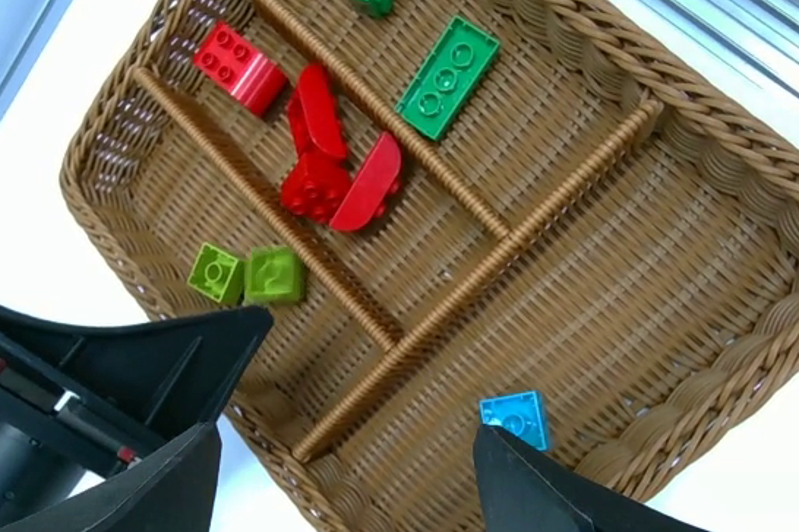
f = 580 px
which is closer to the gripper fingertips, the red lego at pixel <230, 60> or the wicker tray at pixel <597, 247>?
The wicker tray
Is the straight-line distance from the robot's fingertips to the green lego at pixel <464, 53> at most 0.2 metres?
No
